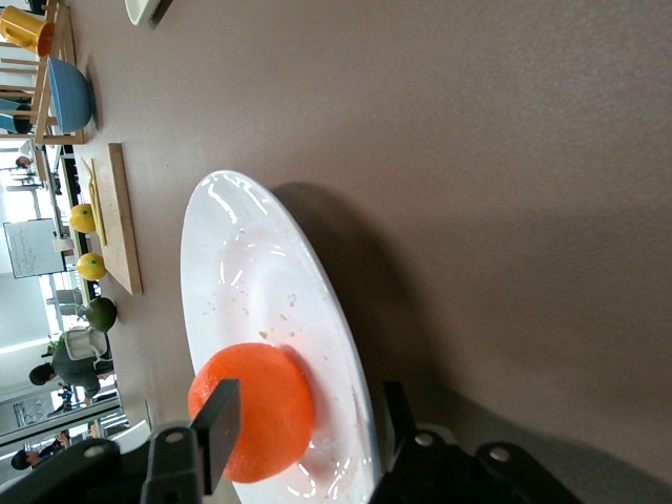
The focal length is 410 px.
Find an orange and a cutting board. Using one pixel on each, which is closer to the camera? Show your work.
Orange: pixel (276, 404), depth ≈ 20.6 cm
Cutting board: pixel (120, 254), depth ≈ 68.6 cm
Comparison: 20.6 < 68.6
Closer to the camera: orange
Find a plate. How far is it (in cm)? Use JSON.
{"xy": [255, 282], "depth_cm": 26.1}
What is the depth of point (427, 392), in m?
0.163
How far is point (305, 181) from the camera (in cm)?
21.3
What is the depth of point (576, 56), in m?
0.102
